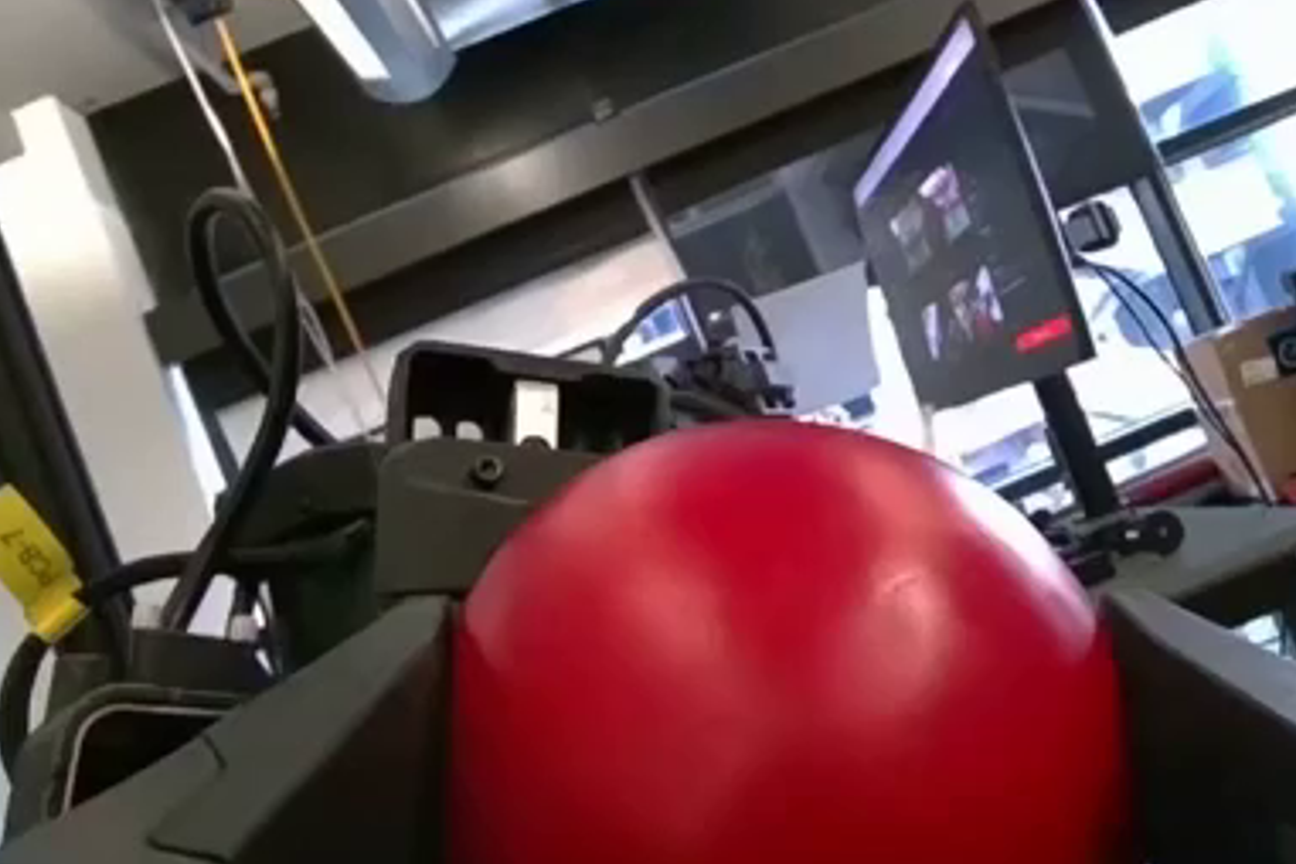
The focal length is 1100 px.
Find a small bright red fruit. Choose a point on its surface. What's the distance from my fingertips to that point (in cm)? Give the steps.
Where the fingertips would meet: at (809, 640), depth: about 10.9 cm
Small bright red fruit: at (787, 733), depth: about 8.5 cm
Forward = object depth - fingertip depth = 8.5 - 10.9 = -2.4 cm
Right of the fingertips: about -0.4 cm
Down from the fingertips: about 0.3 cm
Total distance = sqrt(forward^2 + right^2 + down^2) = sqrt((-2.4)^2 + (-0.4)^2 + 0.3^2) = 2.5 cm
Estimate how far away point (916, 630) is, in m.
0.089
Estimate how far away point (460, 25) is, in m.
2.929
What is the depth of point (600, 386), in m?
0.225
